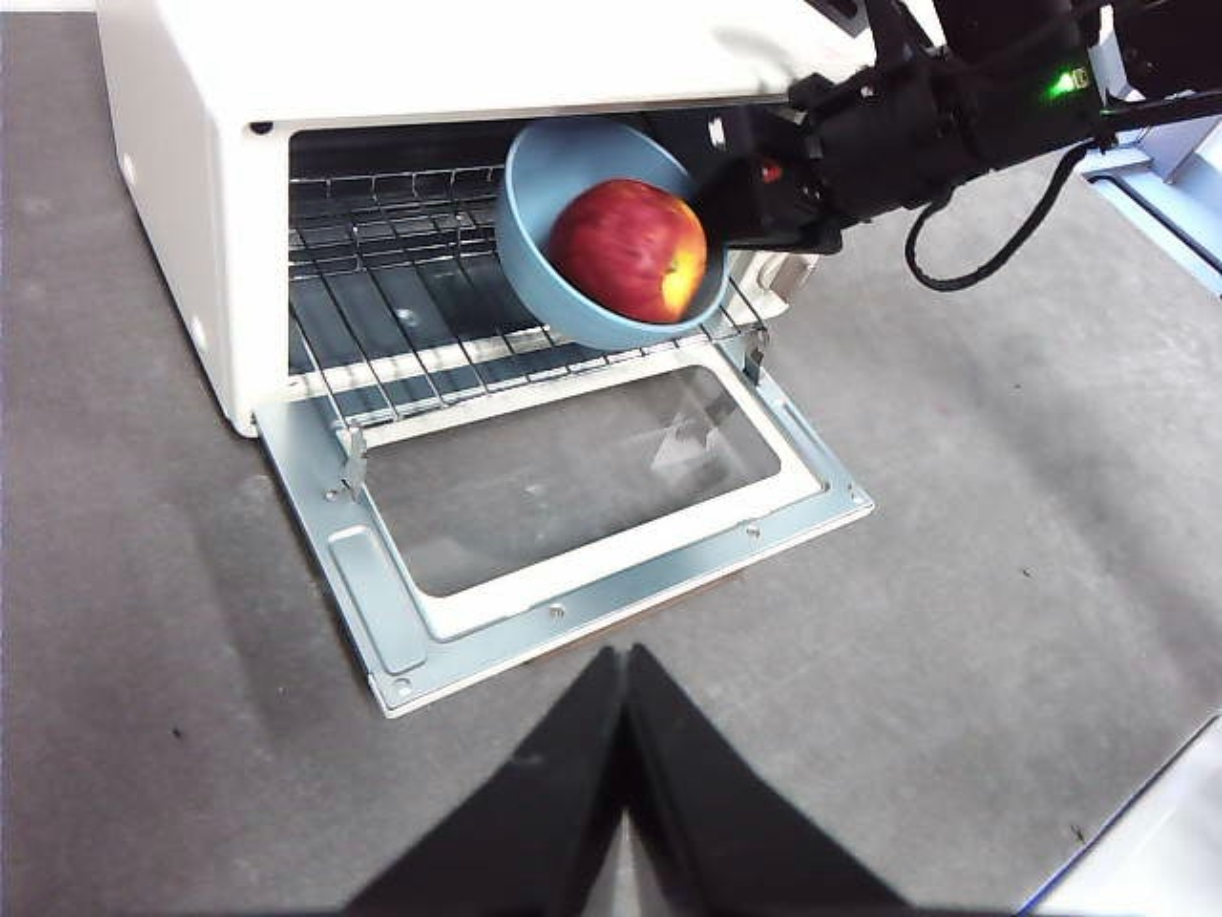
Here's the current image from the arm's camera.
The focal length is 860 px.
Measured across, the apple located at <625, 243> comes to 75 mm.
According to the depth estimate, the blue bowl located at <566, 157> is 438 mm from the camera.
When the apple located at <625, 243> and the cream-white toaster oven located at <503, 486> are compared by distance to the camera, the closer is the apple.
